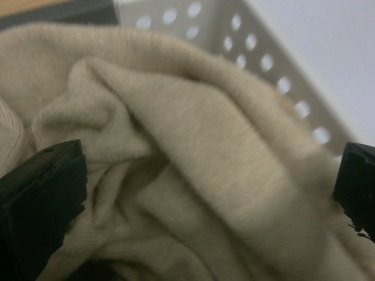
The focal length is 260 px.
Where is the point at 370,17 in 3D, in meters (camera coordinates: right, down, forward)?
(0.187, -0.125, 0.257)

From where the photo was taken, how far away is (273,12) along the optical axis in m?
0.247

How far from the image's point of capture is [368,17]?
0.257 metres

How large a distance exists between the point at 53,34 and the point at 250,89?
0.084 m

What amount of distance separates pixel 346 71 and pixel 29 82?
0.244m

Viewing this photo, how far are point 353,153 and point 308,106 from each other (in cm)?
4.7

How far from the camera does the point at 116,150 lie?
0.094 m

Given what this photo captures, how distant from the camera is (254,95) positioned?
0.104 metres

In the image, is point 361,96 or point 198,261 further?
point 361,96

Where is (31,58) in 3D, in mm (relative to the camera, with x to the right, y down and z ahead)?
(-67, -35, 107)

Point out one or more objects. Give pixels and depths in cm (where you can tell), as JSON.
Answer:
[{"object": "white perforated basket", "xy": [284, 82], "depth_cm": 12.7}, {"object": "crumpled beige cloth", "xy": [172, 158]}]

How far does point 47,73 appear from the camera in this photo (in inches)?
4.37

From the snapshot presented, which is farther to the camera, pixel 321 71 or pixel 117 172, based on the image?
pixel 321 71

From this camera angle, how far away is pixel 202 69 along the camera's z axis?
0.106 m

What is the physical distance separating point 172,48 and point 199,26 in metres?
0.056

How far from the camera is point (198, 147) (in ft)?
0.317

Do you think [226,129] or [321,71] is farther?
[321,71]

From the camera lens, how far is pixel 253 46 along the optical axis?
0.437 feet
